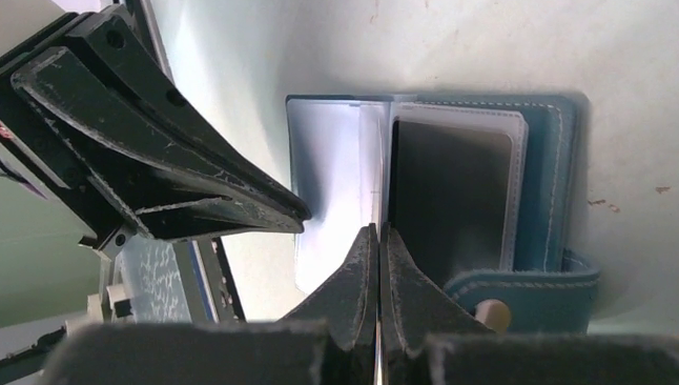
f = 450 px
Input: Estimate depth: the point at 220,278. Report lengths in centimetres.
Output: ~38.8 centimetres
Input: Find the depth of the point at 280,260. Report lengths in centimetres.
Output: ~28.6 centimetres
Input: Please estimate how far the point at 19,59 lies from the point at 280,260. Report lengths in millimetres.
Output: ~163 millimetres
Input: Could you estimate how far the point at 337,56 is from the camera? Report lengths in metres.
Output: ~0.207 metres
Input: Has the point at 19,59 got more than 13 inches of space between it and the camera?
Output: no
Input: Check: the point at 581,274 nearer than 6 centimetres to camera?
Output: no
